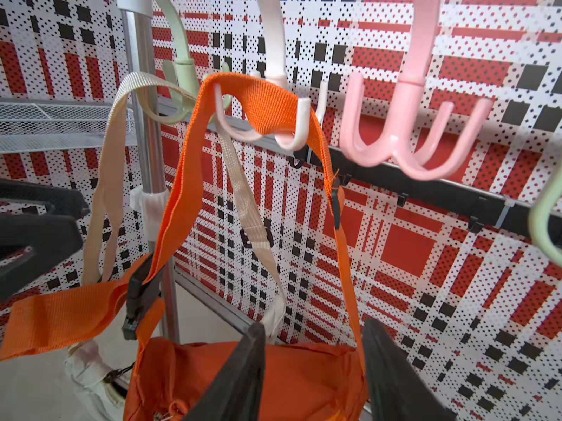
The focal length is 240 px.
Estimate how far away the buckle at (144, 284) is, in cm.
18.1
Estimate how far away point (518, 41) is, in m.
0.247
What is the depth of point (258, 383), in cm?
8.6
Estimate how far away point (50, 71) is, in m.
0.432
